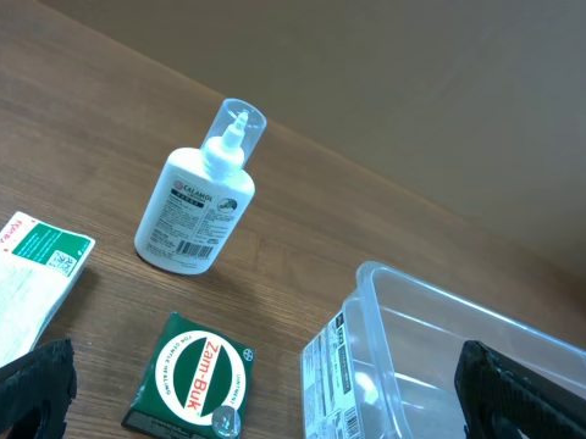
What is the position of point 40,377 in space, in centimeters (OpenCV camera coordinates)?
(-5.2, 3.3, 7.8)

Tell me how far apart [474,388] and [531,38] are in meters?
0.62

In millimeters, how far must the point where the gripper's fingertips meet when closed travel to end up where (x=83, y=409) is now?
169

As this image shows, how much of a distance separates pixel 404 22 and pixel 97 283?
0.50m

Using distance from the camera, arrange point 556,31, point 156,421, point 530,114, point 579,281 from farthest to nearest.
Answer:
point 579,281 > point 530,114 > point 556,31 > point 156,421

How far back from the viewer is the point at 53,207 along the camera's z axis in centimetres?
28.8

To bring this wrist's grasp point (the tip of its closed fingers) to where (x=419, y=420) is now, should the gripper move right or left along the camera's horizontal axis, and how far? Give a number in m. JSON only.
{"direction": "right", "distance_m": 0.110}

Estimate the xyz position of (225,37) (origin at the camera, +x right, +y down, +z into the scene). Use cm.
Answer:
(-9.4, -25.3, 54.3)

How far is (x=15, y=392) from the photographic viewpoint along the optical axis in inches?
2.78

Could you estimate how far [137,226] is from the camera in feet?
1.05

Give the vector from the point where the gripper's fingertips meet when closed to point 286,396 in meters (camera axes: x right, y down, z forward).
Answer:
(0.002, 0.092, 0.185)

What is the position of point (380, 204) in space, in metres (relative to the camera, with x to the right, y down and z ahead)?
(0.128, -0.023, 0.595)

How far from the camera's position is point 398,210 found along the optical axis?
614 millimetres

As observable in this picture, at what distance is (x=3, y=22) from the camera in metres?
0.43

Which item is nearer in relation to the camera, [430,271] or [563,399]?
[563,399]

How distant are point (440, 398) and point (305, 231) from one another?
0.676 ft

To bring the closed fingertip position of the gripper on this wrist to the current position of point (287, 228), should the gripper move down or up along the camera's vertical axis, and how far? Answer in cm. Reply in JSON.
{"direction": "up", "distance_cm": 2.4}

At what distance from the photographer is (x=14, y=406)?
7.0cm

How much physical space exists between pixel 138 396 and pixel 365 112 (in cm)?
52.1

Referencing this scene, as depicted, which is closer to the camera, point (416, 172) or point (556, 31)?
point (556, 31)

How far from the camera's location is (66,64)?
0.43 metres

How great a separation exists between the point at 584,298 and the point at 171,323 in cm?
81.8

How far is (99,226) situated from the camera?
29.9 cm

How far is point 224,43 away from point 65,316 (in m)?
0.44

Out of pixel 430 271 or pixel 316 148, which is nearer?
pixel 430 271

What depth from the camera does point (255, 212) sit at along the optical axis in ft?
1.37

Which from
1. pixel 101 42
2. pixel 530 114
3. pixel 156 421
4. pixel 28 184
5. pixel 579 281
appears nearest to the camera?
pixel 156 421
